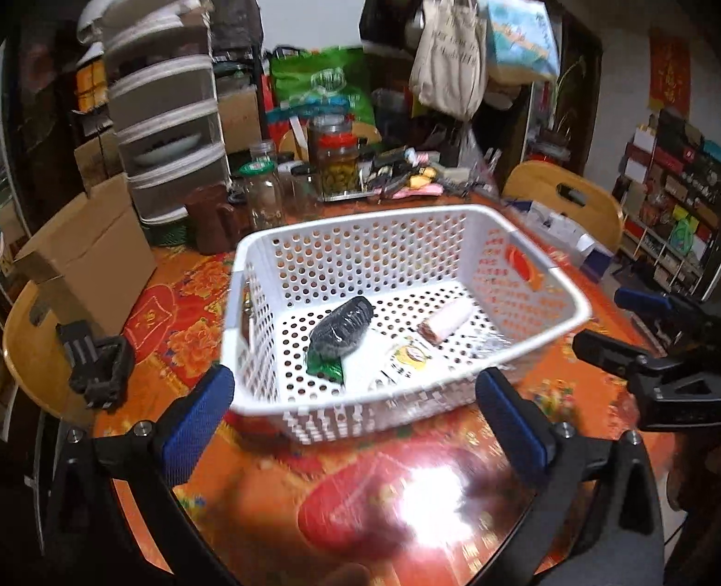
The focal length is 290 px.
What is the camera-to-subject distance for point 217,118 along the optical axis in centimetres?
46.9

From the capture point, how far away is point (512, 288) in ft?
1.004

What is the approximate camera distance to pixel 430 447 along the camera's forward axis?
0.798 feet

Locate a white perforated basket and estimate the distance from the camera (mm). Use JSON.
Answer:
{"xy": [562, 298], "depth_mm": 227}

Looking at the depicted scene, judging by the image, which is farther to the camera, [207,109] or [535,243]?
[535,243]

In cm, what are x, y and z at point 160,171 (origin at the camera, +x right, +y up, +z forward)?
(-37.7, 22.6, 40.6)

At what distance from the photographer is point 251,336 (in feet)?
0.760

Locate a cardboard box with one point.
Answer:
(84, 252)

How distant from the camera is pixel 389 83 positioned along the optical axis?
102.2 centimetres

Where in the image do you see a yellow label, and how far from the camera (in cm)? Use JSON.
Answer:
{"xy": [404, 358], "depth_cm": 30.2}

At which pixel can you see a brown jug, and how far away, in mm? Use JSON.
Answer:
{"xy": [214, 219], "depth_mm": 444}

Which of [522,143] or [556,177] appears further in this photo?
[522,143]

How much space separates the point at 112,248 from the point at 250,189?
0.847 ft

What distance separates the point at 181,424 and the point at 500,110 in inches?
47.98

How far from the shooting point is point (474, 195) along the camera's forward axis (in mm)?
667

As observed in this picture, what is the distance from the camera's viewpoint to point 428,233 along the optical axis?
0.347 meters

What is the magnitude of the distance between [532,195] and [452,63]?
469 millimetres

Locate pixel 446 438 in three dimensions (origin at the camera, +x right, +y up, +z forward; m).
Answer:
(0.086, -0.145, 0.249)

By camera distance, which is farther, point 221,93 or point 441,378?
point 221,93

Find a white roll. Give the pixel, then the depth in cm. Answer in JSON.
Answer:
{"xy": [448, 319], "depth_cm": 31.9}

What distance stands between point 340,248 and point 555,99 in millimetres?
2446

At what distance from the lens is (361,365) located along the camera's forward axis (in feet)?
0.983
